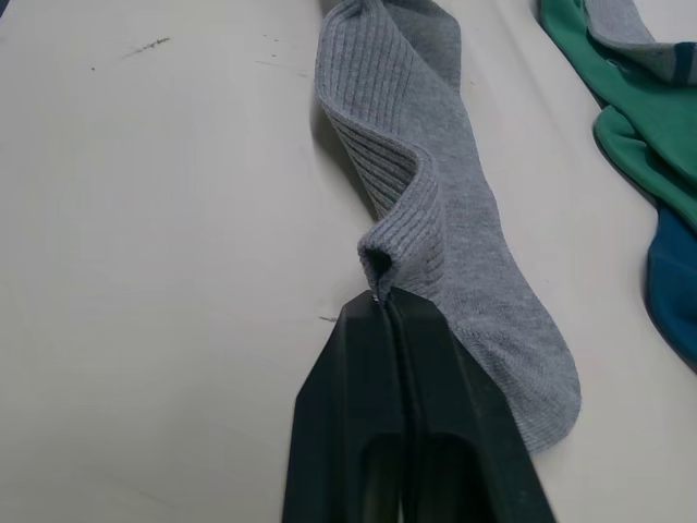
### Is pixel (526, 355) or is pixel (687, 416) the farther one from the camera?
pixel (687, 416)

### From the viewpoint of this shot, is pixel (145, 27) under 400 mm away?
yes

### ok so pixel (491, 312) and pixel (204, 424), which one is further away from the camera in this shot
pixel (491, 312)

